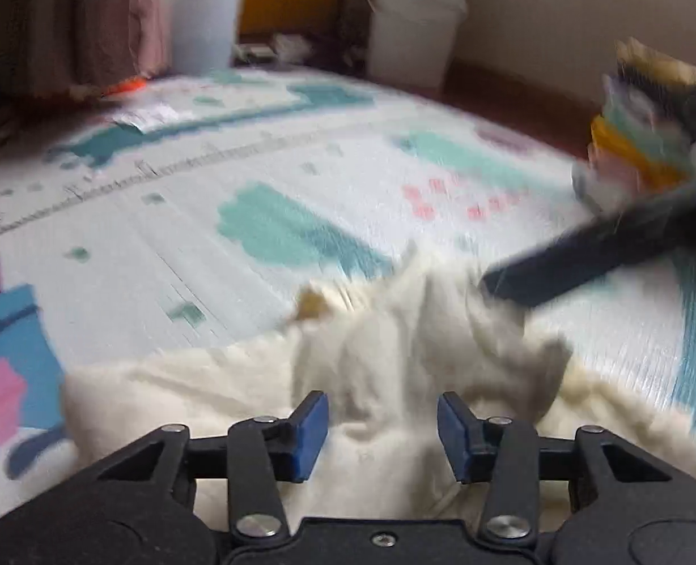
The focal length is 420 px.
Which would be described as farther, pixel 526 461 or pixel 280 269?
pixel 280 269

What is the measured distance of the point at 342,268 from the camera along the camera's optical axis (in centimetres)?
33.9

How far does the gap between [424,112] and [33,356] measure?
0.84m

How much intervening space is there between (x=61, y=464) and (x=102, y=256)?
217 mm

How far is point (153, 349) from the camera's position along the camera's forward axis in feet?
0.85

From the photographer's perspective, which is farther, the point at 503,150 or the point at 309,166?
the point at 503,150

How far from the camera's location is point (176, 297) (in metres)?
0.30

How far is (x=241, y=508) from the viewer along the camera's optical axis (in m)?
0.06

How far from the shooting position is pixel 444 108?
92.6cm

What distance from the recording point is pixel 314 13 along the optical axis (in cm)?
158.0

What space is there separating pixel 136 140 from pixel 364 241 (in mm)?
474

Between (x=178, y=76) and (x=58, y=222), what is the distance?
874 millimetres

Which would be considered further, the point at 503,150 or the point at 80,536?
the point at 503,150

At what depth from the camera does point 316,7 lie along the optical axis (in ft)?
5.15

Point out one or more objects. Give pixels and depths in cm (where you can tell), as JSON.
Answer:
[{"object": "patterned play mat", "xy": [212, 178], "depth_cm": 47.7}, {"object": "curtain", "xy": [99, 8], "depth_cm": 46.2}, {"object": "crumpled cream garment", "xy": [382, 371]}]

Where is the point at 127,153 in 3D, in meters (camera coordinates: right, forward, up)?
(-0.335, 0.554, 0.197)

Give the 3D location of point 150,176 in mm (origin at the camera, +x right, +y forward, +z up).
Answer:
(-257, 493, 140)

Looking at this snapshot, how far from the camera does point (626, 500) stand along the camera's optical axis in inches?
2.18
